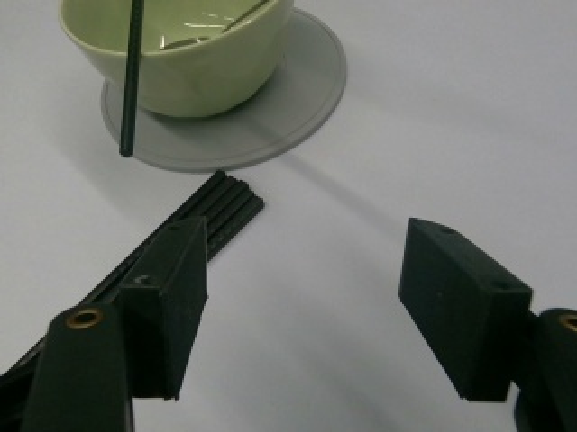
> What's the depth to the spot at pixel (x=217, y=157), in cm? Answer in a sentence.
Its depth is about 21.6 cm.
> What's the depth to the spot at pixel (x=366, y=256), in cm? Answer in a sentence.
Its depth is about 18.6 cm.
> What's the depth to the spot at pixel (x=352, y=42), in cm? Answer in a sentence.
Its depth is about 26.6 cm.
